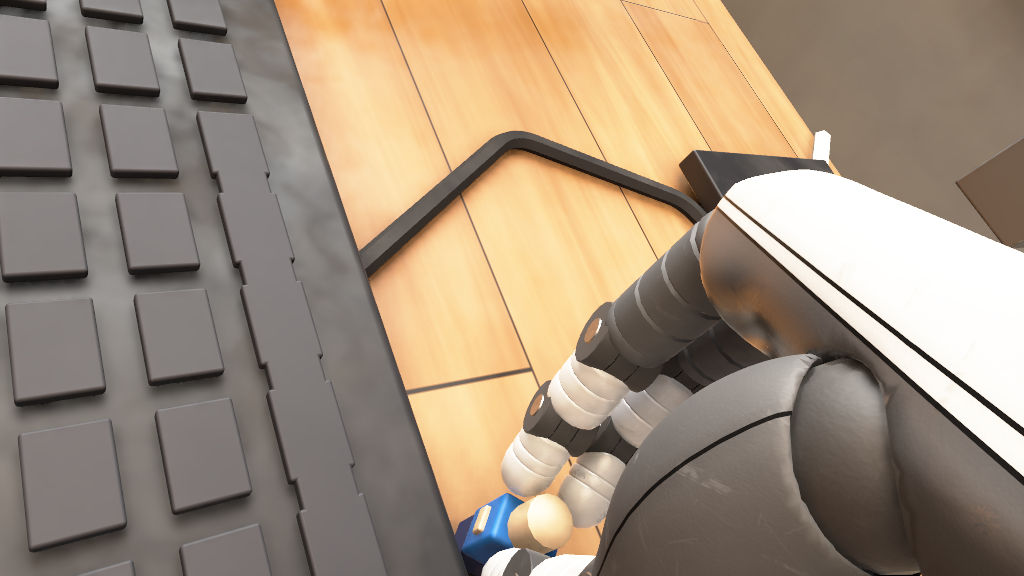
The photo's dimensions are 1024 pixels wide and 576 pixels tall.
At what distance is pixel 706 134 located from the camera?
0.549 meters

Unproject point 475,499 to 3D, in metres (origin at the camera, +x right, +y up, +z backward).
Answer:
(-0.015, -0.088, -0.274)

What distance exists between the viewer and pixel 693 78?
1.949ft

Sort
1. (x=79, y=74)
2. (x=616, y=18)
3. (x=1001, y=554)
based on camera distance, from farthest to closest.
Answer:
(x=616, y=18), (x=79, y=74), (x=1001, y=554)

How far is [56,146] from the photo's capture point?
0.235 m

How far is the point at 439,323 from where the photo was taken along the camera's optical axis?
31.2 centimetres

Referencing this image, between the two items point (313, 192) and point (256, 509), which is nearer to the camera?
point (256, 509)

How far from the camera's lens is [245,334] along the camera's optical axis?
0.238 m

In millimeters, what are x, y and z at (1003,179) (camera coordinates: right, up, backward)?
(281, 62, -377)

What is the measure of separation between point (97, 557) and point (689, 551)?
0.167 m

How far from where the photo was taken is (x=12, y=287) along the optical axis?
8.21 inches

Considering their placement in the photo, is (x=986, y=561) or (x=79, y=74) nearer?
(x=986, y=561)

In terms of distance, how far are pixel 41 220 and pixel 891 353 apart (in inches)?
9.69

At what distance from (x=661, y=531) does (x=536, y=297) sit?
0.247 metres

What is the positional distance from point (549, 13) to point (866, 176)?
57.31 inches

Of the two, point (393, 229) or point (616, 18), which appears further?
point (616, 18)

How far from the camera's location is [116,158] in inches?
9.60

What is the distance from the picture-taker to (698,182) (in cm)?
46.7

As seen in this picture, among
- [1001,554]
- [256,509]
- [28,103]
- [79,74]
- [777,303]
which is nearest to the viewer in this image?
[1001,554]

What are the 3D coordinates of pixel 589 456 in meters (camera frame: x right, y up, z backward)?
(0.028, -0.061, -0.239)

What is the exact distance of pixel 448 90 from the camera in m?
0.409

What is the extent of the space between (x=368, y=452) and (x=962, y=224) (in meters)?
1.698

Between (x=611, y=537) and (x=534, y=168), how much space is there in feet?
1.025
